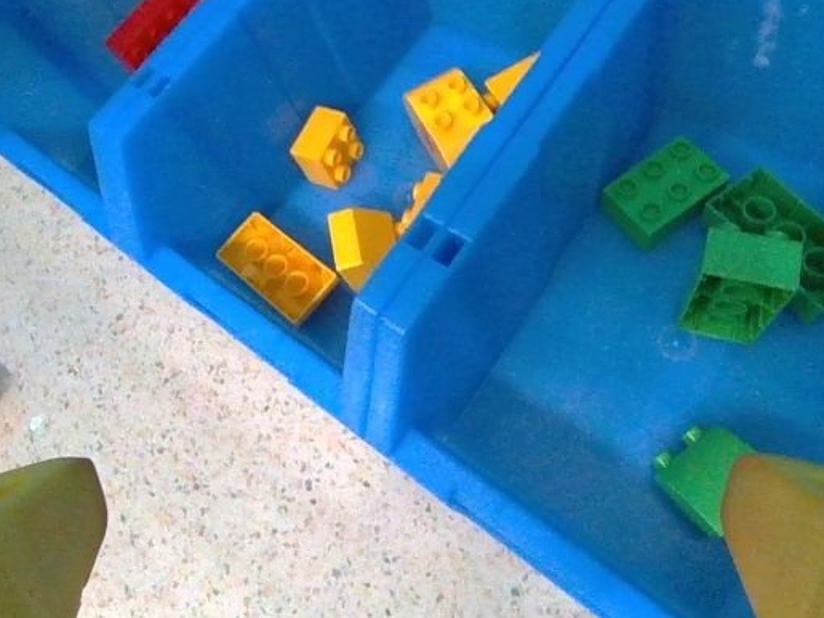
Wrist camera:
Horizontal direction for moving the green lego seen at [664, 189] to the yellow brick seen at [362, 232]? (left/right)
A. left B. right
Answer: A
Seen in the photo, is the green lego seen at [664, 189] positioned left or right of the yellow lego seen at [266, 258]?
A. left B. right
Answer: B
